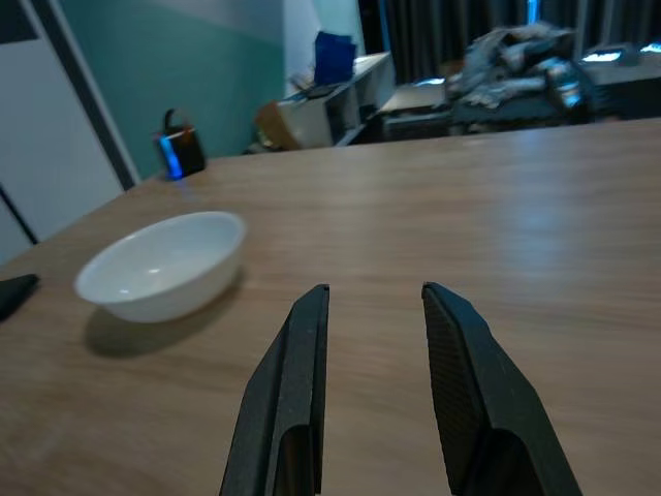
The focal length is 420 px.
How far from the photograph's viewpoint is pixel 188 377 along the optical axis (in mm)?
278

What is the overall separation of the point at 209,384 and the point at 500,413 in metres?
0.24

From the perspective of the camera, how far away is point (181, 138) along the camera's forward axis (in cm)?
70.6

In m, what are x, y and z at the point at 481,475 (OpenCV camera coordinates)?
(0.025, 0.039, 0.070)

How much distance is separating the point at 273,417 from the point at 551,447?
4.3 cm

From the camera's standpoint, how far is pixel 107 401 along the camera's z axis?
27.6cm

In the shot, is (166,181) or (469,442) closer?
(469,442)

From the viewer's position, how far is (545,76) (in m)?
1.55

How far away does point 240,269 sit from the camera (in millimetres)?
385

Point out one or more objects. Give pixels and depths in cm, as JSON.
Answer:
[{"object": "bowl", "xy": [163, 265], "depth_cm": 38.9}]

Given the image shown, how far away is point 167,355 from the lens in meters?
0.30

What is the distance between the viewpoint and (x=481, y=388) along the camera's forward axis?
7.0 centimetres

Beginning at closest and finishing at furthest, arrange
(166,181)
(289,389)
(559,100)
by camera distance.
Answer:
(289,389) → (166,181) → (559,100)

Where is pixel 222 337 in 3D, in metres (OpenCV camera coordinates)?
(-0.080, 0.069, 0.305)

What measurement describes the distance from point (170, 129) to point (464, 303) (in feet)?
2.39

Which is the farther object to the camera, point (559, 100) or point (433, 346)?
point (559, 100)

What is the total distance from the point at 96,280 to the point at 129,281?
2.6 centimetres

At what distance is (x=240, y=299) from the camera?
1.128ft
